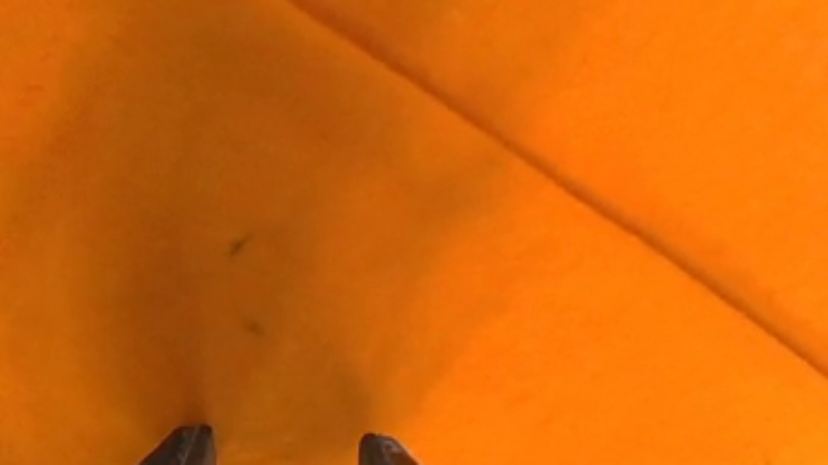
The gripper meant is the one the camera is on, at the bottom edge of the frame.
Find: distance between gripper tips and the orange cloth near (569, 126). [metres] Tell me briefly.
The orange cloth sits 0.069 metres from the gripper's fingertips.
